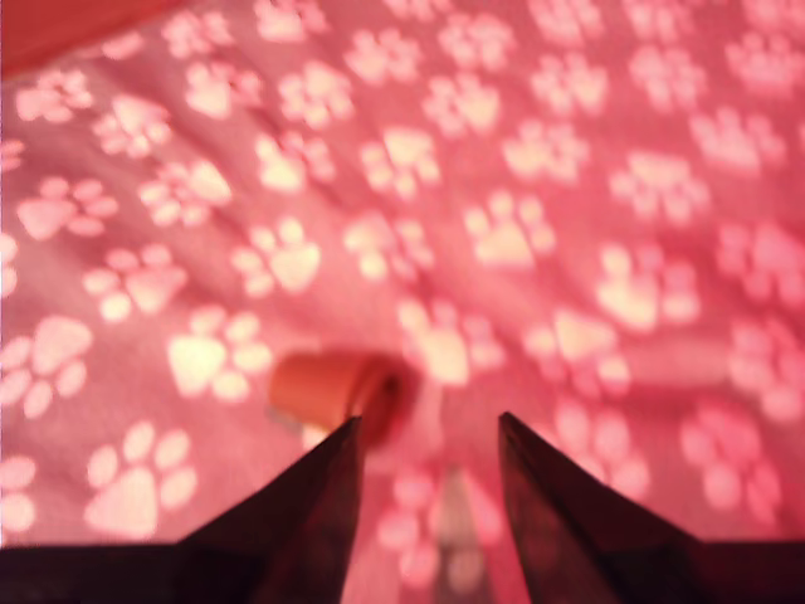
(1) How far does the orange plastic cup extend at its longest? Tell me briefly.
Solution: Best guess, 1.5 inches.
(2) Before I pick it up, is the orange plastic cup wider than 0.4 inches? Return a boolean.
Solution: True
